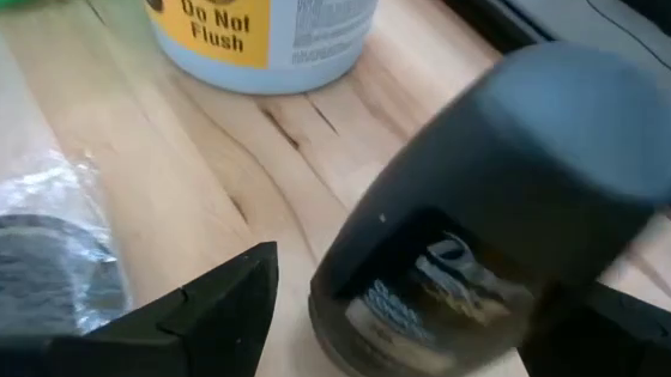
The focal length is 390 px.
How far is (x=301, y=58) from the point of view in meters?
0.165

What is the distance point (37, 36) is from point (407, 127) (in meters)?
0.174

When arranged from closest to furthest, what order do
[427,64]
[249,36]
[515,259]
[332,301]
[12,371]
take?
[12,371]
[515,259]
[332,301]
[249,36]
[427,64]

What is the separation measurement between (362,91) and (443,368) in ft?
0.465

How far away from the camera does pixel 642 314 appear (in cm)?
6.4

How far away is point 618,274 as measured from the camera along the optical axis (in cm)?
16.5

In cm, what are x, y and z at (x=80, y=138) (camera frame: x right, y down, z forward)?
(-10.1, -2.0, 15.7)

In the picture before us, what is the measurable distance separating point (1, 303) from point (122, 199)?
4.6 centimetres

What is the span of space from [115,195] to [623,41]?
2493 millimetres

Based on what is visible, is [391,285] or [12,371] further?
[391,285]

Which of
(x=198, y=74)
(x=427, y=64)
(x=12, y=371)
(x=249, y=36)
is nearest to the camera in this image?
(x=12, y=371)

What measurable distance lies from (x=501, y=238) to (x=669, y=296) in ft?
0.541

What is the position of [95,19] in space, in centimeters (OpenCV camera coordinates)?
(-11.6, -8.1, 19.1)

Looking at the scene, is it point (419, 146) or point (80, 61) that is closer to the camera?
point (419, 146)

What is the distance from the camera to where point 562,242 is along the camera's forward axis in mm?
55

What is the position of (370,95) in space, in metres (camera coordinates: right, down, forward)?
(0.018, -0.047, 0.195)

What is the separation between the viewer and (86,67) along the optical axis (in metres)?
0.175

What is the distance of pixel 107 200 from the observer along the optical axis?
5.74 inches

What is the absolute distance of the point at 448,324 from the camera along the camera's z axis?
7.4cm

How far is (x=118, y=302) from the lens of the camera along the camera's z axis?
0.126 m

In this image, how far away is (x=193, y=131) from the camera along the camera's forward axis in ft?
0.549

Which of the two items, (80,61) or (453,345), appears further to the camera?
(80,61)

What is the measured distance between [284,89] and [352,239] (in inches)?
4.33
